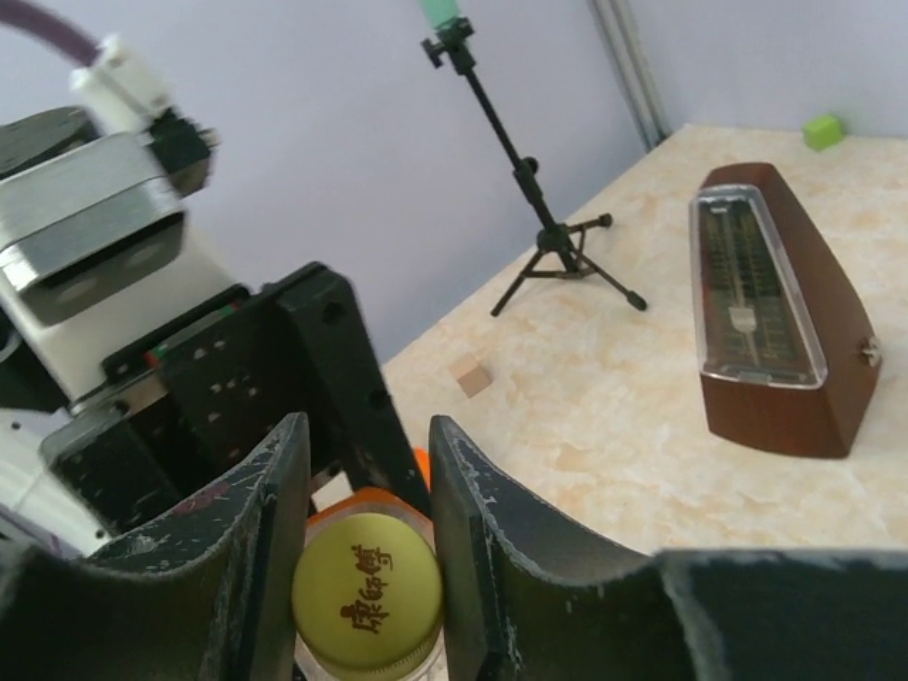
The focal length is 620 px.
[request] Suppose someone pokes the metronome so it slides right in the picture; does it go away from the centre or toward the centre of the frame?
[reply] away from the centre
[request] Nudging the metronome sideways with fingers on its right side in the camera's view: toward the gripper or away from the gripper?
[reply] toward the gripper
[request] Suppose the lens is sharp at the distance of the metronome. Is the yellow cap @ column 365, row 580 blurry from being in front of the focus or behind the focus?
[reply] in front of the focus
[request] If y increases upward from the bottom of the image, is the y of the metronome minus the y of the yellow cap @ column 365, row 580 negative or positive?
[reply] positive
